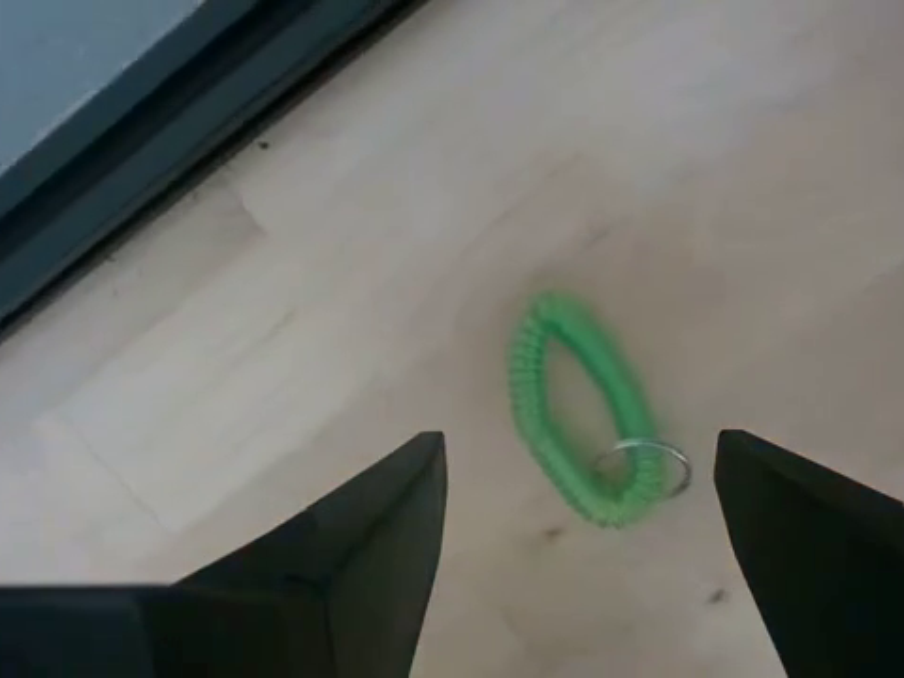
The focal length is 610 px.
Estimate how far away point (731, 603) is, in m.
0.16
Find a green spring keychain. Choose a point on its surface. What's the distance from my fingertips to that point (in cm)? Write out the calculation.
Where the fingertips would meet: pixel (576, 452), depth ≈ 11.0 cm
Green spring keychain: pixel (613, 501), depth ≈ 14.7 cm
Forward = object depth - fingertip depth = 14.7 - 11.0 = 3.7 cm
Right of the fingertips ≈ 1.3 cm
Down from the fingertips ≈ 1.9 cm
Distance = sqrt(forward^2 + right^2 + down^2) = sqrt(3.7^2 + 1.3^2 + 1.9^2) = 4.4 cm
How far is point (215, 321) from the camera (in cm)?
13.5
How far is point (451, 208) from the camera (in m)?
0.13
